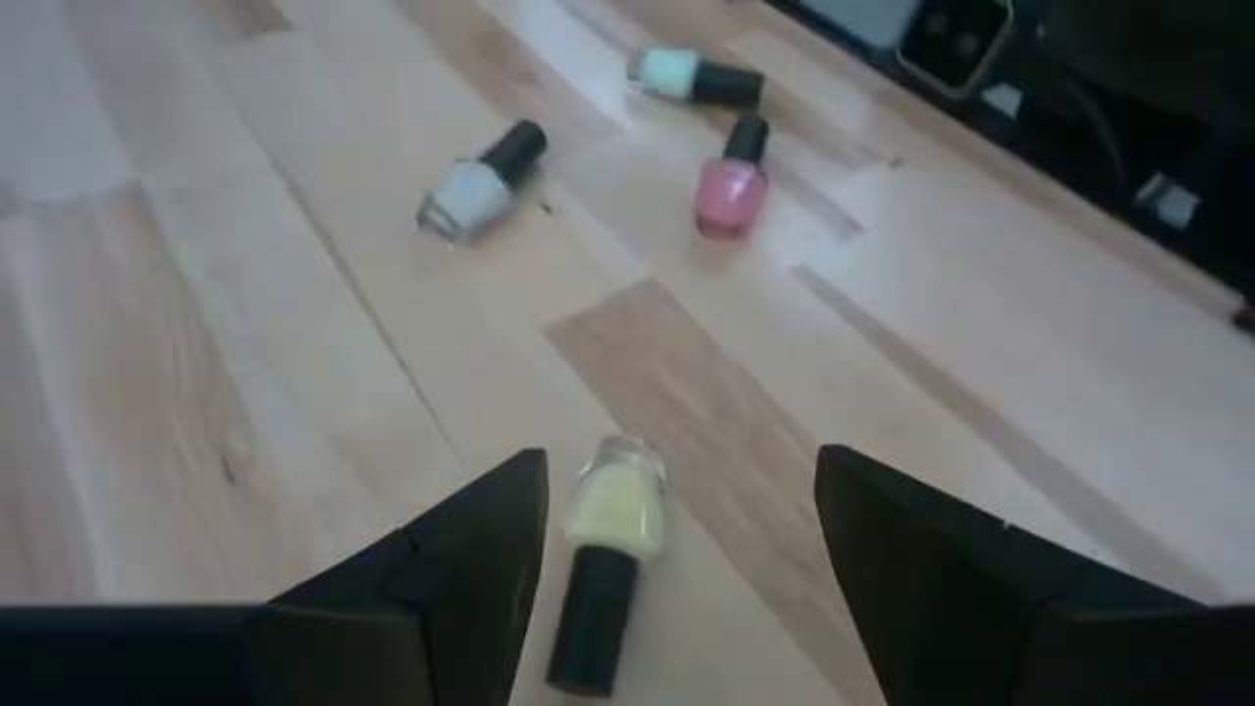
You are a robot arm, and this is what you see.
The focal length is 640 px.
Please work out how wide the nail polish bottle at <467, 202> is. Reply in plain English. The nail polish bottle at <467, 202> has a width of 0.024 metres.
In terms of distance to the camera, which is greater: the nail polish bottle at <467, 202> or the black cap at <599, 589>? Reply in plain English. Comparing the nail polish bottle at <467, 202> with the black cap at <599, 589>, the object at greater depth is the nail polish bottle.
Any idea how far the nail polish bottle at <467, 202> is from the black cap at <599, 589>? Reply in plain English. The nail polish bottle at <467, 202> and the black cap at <599, 589> are 0.146 metres apart.
